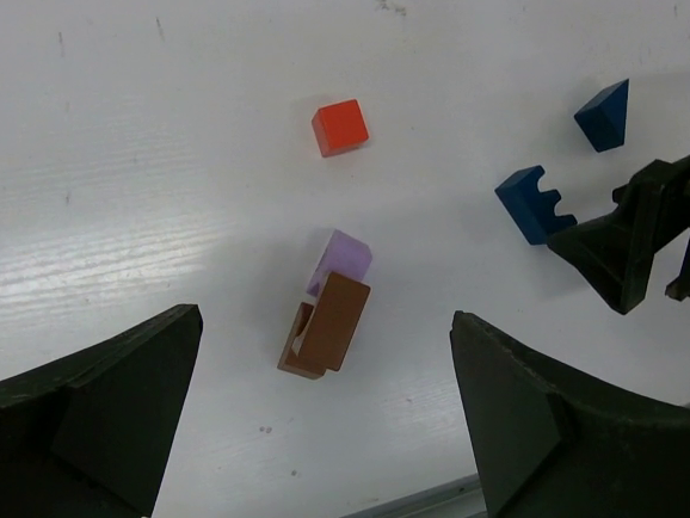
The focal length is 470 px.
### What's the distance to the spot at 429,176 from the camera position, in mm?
376 millimeters.

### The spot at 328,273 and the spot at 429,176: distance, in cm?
13.1 centimeters.

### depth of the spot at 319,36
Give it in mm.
353 millimeters.

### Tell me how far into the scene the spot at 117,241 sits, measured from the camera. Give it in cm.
31.7 centimeters.

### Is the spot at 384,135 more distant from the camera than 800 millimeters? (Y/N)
N.

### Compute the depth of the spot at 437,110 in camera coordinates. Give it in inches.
14.9 inches.

